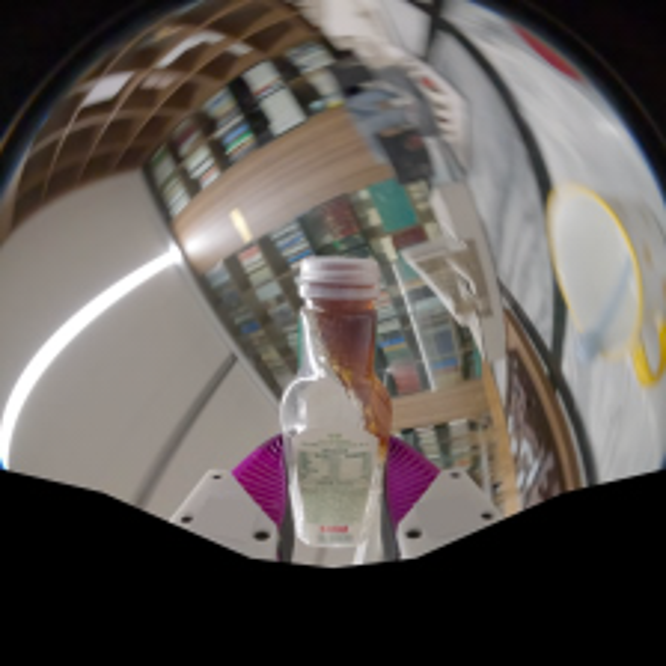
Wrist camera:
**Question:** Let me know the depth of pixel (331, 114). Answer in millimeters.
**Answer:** Approx. 1520 mm

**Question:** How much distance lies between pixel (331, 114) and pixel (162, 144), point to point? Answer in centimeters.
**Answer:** Approx. 196.8 cm

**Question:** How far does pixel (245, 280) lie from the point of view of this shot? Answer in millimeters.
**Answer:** Approx. 2604 mm

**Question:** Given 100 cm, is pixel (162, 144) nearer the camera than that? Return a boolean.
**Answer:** False

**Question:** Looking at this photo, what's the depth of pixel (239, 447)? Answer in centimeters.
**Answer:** Approx. 281.1 cm

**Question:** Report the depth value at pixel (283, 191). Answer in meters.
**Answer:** Approx. 1.992 m

